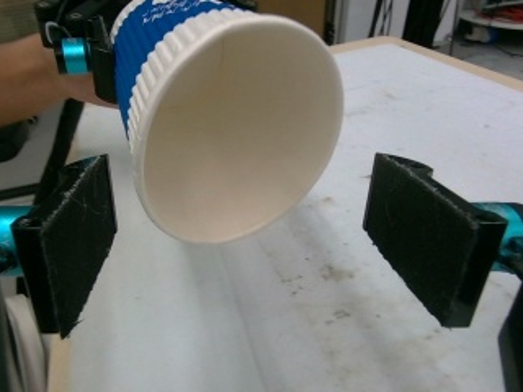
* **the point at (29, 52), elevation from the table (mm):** 120
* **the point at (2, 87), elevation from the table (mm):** 93
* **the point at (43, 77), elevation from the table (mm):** 100
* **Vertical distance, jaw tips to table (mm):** 118
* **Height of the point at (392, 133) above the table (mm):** 0
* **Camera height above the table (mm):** 195
